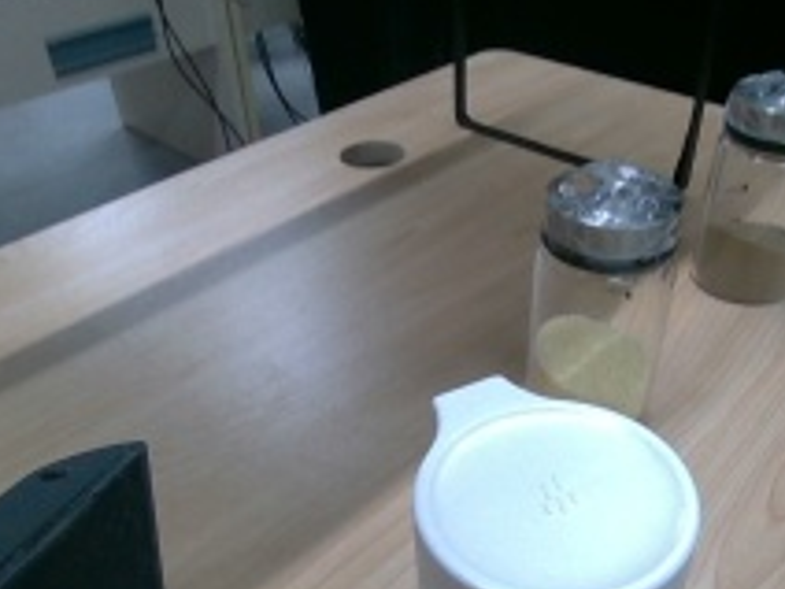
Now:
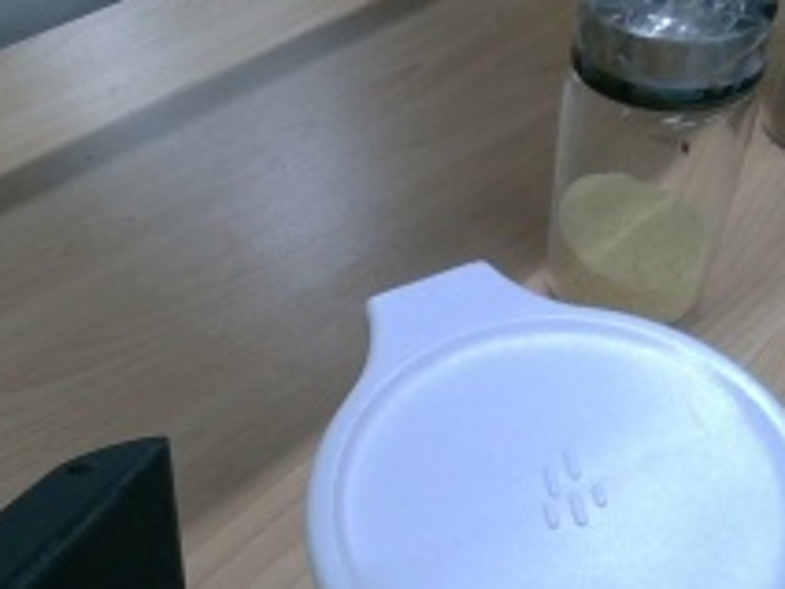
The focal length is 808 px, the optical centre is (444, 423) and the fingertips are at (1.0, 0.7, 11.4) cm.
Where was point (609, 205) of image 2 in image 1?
[572, 339]
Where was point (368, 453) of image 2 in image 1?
[445, 478]
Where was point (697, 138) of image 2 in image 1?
[636, 288]
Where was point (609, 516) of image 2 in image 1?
[578, 507]
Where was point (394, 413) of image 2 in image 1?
[457, 457]
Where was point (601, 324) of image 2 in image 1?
[573, 409]
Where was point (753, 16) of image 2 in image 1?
[665, 211]
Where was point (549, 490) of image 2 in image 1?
[545, 496]
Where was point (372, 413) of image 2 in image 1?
[444, 457]
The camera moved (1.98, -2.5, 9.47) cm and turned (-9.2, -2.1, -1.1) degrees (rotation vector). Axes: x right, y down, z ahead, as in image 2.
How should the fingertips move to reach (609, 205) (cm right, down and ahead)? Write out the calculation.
Same point in image 1: (572, 339)
Lens distortion: small
Without the rotation = (572, 339) rotated by (9.2, 2.1, 1.1) degrees = (610, 206)
Parallax in x = 610 − 609 = 1 px, too small to triangulate
Depth by eye ≈ 32.9 cm
Right of the camera = (x − centre x) × depth / focal length = (609 − 444) × 32.9 / 808 = 6.7 cm
Down from the camera = (y − centre y) × depth / focal length = (205 − 423) × 32.9 / 808 = -8.9 cm
From the fingertips = (right, down, depth) − fingertips = (6.7, -8.9, 32.9) − (1.0, 0.7, 11.4) = (5.7, -9.6, 21.5) cm
Between the fingers? no
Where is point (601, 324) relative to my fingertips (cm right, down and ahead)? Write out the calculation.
Same point in image 1: (573, 409)
Lens distortion: small
Without the rotation = (573, 409) rotated by (9.2, 2.1, 1.1) degrees = (607, 280)
Parallax in y = 280 − 324 = -44 px
Pixels from centre = 280 − 423 = -143 px
Depth = (focal length × move down − pixels from centre × move ahead) / parallax = (808 × (-2.5) − (-143) × 9.47) / (-44) = (-2020 − (-1354.21)) / (-44) = -665.79 / (-44) = 15.1 cm
Right of the camera = (x − centre x) × depth / focal length = (601 − 444) × 15.1 / 808 = 2.9 cm
Down from the camera = (y − centre y) × depth / focal length = (324 − 423) × 15.1 / 808 = -1.9 cm
From the fingertips = (right, down, depth) − fingertips = (2.9, -1.9, 15.1) − (1.0, 0.7, 11.4) = (1.9, -2.6, 3.7) cm
Between the fingers? no
